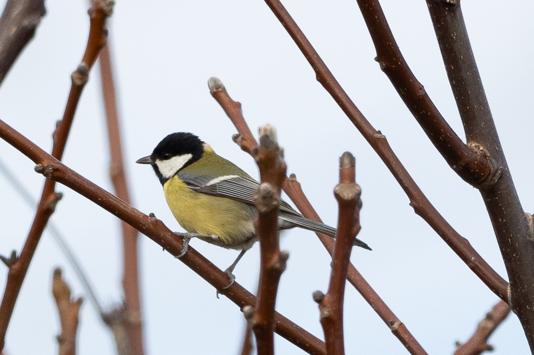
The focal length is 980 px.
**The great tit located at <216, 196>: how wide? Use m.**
about 0.055 metres

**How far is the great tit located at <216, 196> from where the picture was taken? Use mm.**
about 531 millimetres

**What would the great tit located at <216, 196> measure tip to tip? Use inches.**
about 5.1 inches

